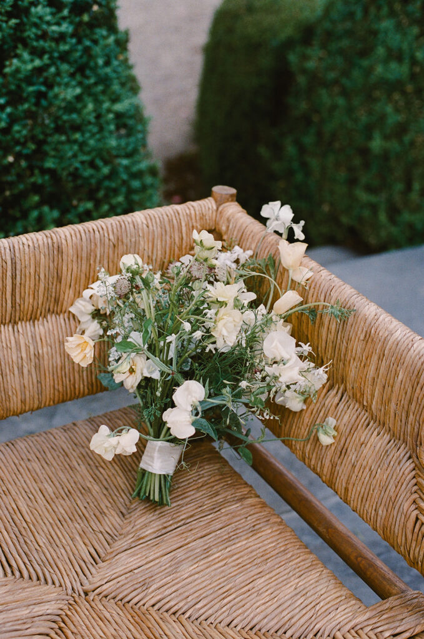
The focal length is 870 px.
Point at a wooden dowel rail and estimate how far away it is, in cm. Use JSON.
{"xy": [328, 526], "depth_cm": 109.8}
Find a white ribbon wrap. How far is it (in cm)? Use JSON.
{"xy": [160, 457], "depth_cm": 103.8}
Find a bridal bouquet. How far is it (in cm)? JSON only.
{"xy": [201, 347], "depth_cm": 101.8}
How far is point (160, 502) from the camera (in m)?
1.057
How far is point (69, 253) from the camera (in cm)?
109.6
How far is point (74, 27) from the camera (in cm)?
136.4
